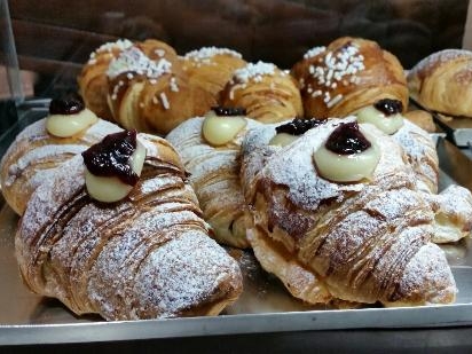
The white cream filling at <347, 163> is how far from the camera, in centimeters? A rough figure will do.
around 49 cm

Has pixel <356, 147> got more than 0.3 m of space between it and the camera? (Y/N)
Y

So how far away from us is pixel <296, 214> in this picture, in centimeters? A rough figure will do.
around 49 cm

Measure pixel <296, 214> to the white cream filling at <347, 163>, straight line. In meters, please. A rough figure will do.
around 0.04 m

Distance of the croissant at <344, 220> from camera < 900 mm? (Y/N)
Y

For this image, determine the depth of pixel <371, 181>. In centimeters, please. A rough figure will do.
around 49 cm

